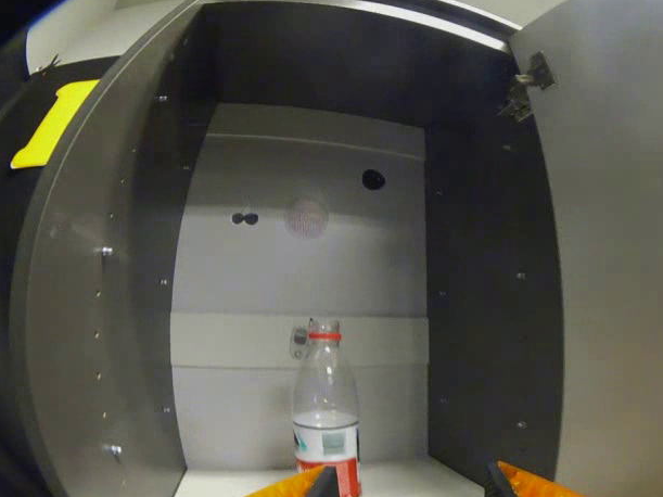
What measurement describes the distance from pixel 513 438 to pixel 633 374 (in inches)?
6.68

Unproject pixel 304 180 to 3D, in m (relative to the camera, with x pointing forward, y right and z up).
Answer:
(0.526, -0.045, 0.118)

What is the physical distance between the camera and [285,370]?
0.44m

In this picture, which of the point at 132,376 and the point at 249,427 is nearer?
the point at 132,376

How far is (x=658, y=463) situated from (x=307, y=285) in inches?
18.18

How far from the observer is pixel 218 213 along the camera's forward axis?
1.592 ft

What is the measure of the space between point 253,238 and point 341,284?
5.77 inches

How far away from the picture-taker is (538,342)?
0.28m

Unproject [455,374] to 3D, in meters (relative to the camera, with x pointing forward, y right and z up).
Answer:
(0.412, 0.161, -0.191)

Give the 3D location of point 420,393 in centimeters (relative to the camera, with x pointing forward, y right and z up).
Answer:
(46.7, 12.8, -24.7)

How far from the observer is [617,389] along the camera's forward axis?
177 millimetres

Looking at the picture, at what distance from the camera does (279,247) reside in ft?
1.60

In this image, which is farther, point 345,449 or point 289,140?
point 289,140

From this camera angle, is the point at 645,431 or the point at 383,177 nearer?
the point at 645,431

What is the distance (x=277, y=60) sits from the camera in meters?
0.42

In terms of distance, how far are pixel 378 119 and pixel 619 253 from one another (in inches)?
19.11

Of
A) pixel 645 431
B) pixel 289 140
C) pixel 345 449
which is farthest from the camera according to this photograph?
pixel 289 140

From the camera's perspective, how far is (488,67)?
366 mm

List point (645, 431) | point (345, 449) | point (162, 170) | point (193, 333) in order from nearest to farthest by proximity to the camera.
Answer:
point (645, 431), point (345, 449), point (162, 170), point (193, 333)

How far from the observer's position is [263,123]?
0.54 meters

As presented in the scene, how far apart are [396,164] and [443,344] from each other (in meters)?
0.34

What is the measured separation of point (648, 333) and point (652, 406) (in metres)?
0.06

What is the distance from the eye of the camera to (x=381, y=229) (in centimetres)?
52.8
